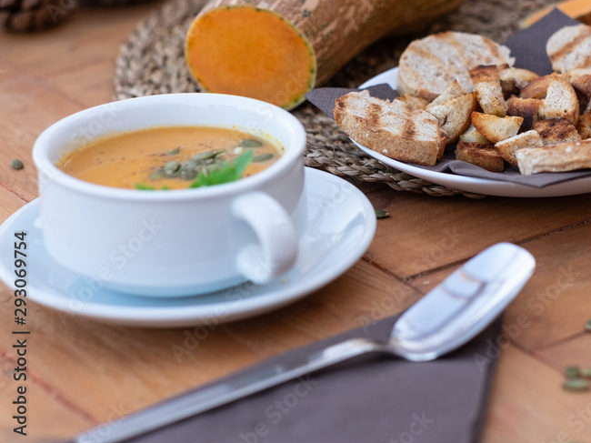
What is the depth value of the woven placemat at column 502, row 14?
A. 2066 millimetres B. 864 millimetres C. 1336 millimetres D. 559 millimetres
B.
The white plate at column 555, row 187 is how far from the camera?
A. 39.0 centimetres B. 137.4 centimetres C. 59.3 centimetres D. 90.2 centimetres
C.
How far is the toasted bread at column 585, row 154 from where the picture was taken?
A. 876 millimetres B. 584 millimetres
B.
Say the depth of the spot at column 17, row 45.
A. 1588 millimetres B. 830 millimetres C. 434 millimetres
B.
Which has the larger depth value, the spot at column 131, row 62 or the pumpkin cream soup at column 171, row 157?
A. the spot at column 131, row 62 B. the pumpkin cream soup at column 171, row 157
A.
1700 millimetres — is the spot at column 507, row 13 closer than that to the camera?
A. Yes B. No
A.
